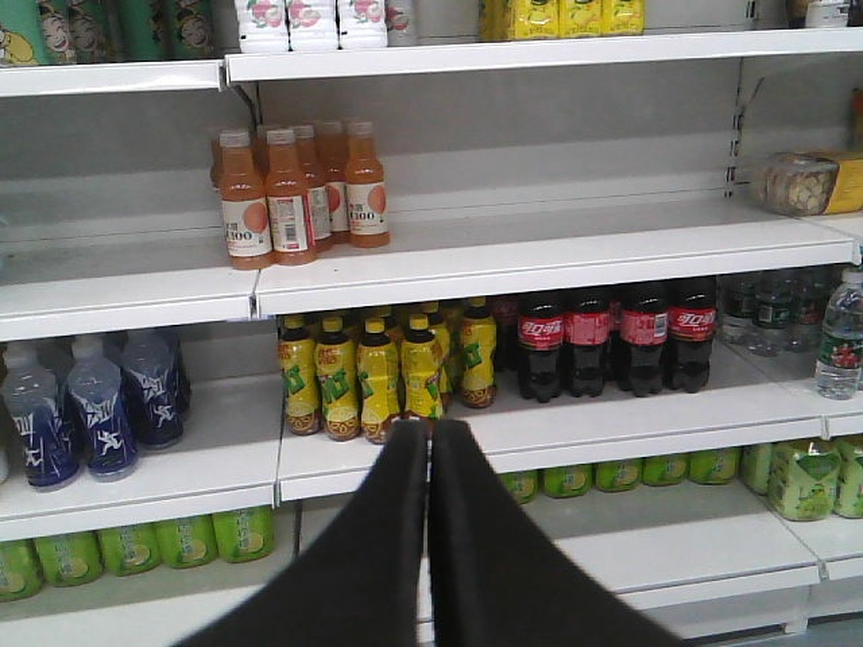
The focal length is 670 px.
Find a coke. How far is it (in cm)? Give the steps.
Pixel: (541, 313)
Endpoints: (519, 347), (560, 347)
Size in the image = 560 - 519 = 41 px
Real size ≈ 6.9 cm
Distance from the camera = focal length * real size / size in the image = 670 * 6.9 / 41 = 112.8 cm
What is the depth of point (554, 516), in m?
1.27
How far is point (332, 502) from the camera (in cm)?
134.3
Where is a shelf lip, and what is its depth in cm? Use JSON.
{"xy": [705, 46], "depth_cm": 86.2}
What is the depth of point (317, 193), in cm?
104.0
